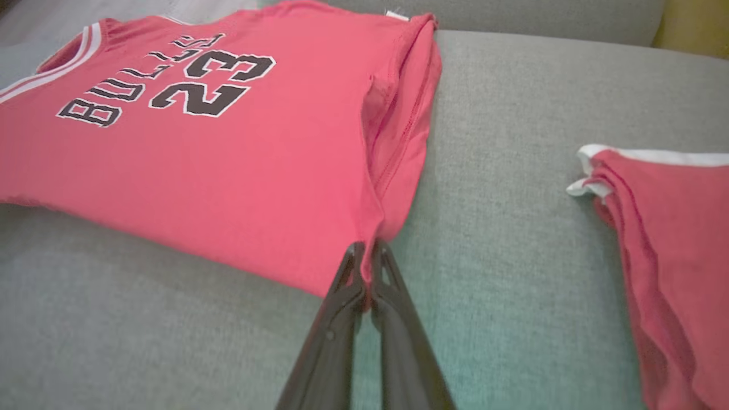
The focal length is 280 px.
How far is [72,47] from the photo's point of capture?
27.1 cm

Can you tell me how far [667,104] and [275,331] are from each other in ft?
0.990

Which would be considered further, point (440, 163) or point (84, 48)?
point (84, 48)

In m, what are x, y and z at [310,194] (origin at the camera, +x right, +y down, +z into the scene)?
(-0.031, -0.019, 0.158)

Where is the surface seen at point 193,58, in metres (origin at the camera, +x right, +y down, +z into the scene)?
(-0.152, -0.150, 0.243)

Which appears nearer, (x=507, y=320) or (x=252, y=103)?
(x=507, y=320)

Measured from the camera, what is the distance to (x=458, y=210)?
16.0 cm

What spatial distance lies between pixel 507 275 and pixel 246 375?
0.143 metres

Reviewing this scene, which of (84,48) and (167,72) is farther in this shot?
(84,48)

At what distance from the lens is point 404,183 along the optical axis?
15.3 centimetres

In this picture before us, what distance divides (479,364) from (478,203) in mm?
85

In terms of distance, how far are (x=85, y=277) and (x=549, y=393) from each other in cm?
27.0

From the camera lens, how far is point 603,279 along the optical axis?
0.140 meters

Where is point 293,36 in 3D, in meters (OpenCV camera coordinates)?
(-0.065, -0.173, 0.249)

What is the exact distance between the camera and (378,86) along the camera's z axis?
18.7 cm

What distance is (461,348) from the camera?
0.134m

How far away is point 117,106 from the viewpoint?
0.214 m

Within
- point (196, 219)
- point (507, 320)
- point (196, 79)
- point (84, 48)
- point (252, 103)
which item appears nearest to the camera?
point (507, 320)

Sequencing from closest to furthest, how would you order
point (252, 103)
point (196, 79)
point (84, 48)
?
point (252, 103) < point (196, 79) < point (84, 48)

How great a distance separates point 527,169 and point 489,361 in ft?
0.368

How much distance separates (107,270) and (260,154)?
12.0 centimetres

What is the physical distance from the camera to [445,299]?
5.63 inches

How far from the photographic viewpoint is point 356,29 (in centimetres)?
24.4
